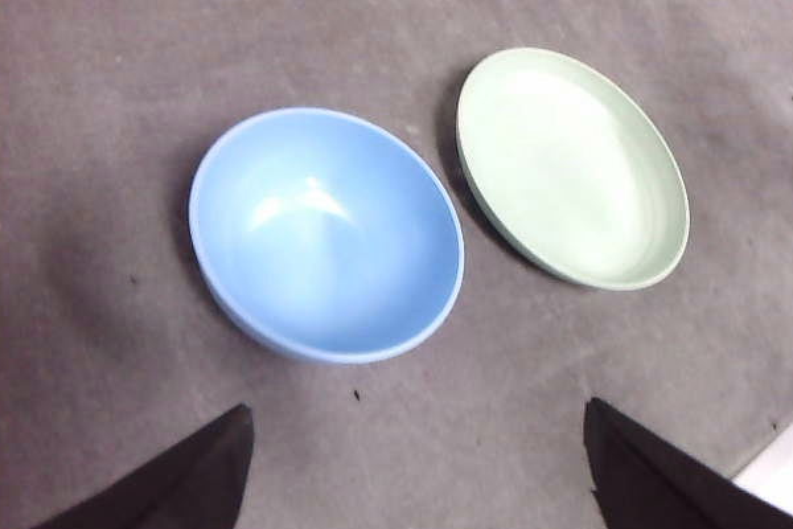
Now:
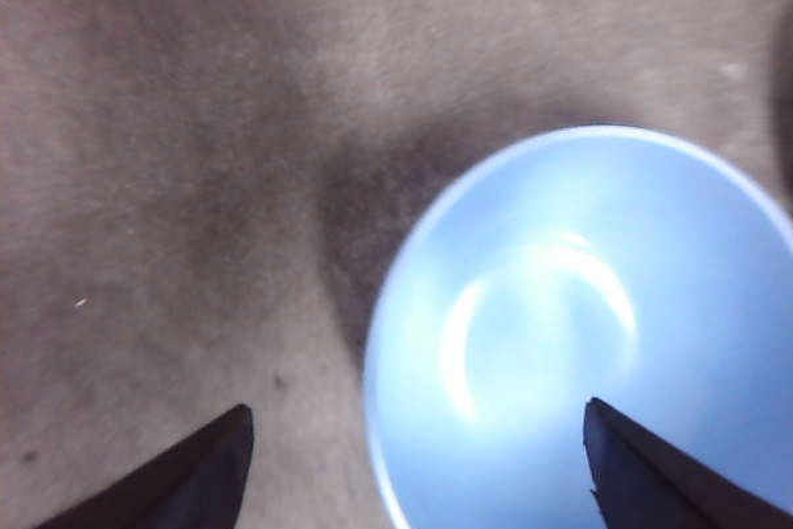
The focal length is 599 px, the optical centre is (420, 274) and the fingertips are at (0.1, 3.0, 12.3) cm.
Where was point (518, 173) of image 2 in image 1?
[275, 132]
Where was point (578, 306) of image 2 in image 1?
[325, 225]
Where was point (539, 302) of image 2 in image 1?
[300, 223]
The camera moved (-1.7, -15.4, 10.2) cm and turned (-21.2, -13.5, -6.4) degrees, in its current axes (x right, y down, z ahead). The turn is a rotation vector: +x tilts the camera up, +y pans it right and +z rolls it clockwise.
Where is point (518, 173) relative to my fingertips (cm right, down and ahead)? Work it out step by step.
Same point in image 1: (275, 132)
Lens distortion: small
With the camera's turn undone = (275, 132) rotated by (21.2, 13.5, 6.4) degrees = (440, -141)
Shift in y = -141 - 173 = -314 px
Pixels from centre = -141 - 274 = -415 px
Depth = (focal length × move down - pixels from centre × move ahead) / shift = (599 × (-15.4) - (-415) × 10.2) / (-314) = (-9224.6 - (-4233)) / (-314) = -4991.6 / (-314) = 15.9 cm
Right of the camera = (x - centre x) × depth / focal length = (518 - 420) × 15.9 / 599 = 2.6 cm
Down from the camera = (y - centre y) × depth / focal length = (173 - 274) × 15.9 / 599 = -2.7 cm
Offset = (right, down, depth) - fingertips = (2.6, -2.7, 15.9) - (0.1, 3.0, 12.3) = (2.5, -5.7, 3.6) cm
Between the fingers? no
